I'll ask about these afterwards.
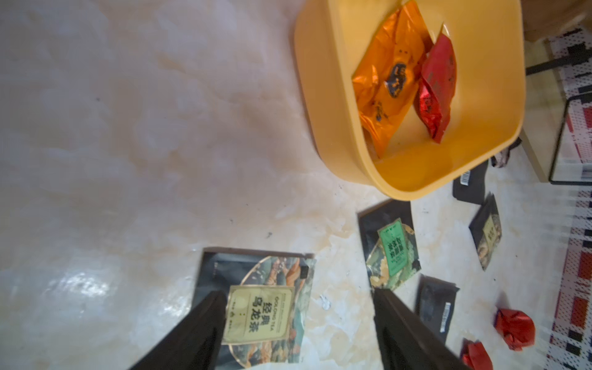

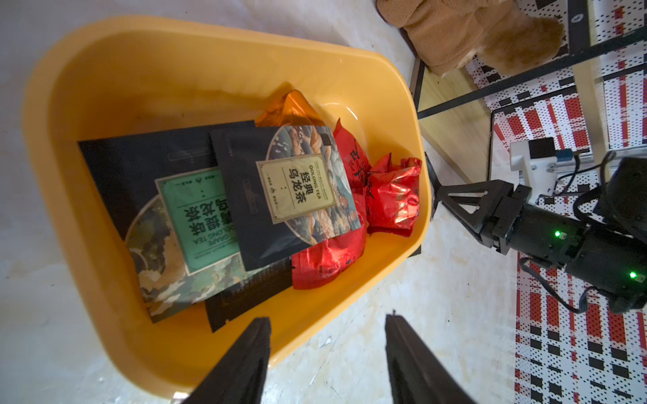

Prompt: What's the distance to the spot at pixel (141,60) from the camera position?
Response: 0.110 metres

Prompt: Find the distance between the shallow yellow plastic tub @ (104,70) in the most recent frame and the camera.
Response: 0.102 metres

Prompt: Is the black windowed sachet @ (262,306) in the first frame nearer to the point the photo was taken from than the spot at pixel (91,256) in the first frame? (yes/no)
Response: no

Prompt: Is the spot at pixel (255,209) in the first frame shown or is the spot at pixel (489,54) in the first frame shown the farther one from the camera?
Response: the spot at pixel (489,54) in the first frame shown

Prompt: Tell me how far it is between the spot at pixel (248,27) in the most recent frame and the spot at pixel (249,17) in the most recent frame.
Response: 0.010 metres

